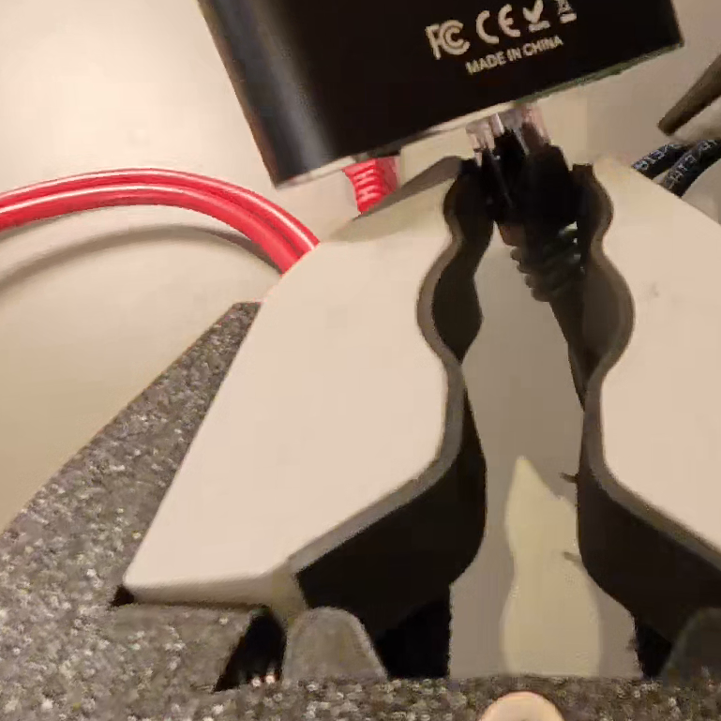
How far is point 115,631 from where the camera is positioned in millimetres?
70

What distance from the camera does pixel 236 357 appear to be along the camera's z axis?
0.09m

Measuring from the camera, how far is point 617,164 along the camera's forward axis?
0.11 meters

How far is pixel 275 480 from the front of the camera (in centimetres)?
7.8

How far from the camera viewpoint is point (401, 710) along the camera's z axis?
0.06m

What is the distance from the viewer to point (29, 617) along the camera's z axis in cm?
7.2

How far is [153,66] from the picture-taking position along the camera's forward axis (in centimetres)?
25.9

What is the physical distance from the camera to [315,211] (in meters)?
0.23

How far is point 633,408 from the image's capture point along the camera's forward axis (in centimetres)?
7.7
